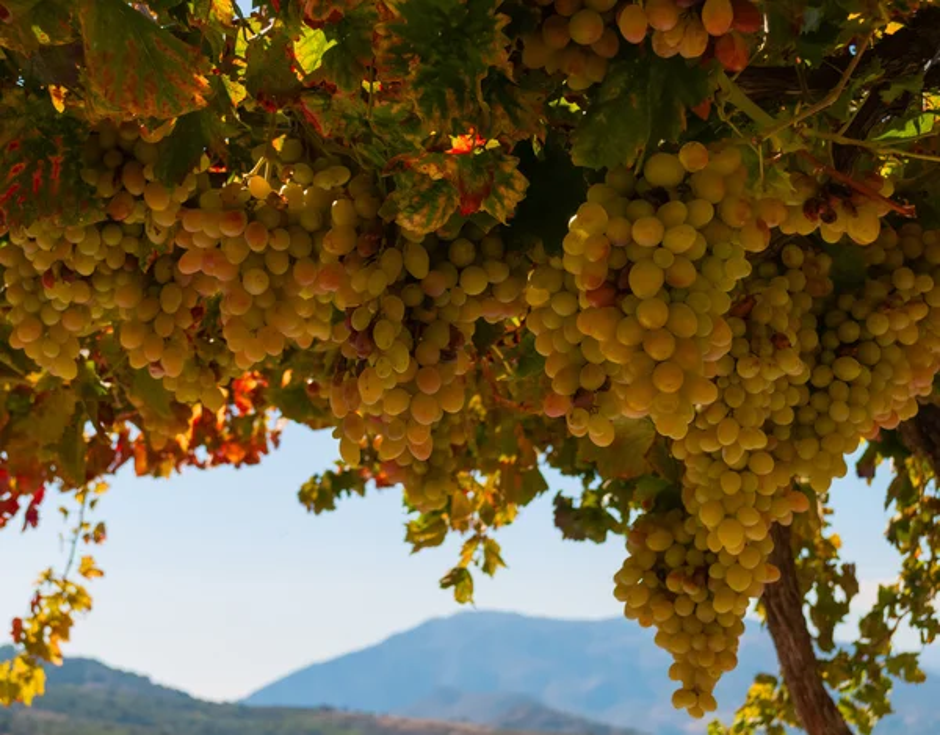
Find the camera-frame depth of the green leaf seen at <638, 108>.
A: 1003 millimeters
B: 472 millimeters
A: 1003 millimeters

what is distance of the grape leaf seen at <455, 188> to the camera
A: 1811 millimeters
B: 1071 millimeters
B: 1071 millimeters

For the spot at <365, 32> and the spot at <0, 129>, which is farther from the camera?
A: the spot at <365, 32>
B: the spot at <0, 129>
B: the spot at <0, 129>

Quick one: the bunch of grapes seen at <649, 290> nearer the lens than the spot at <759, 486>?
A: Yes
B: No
A: Yes

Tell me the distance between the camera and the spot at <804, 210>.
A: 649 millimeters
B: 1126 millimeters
B: 1126 millimeters

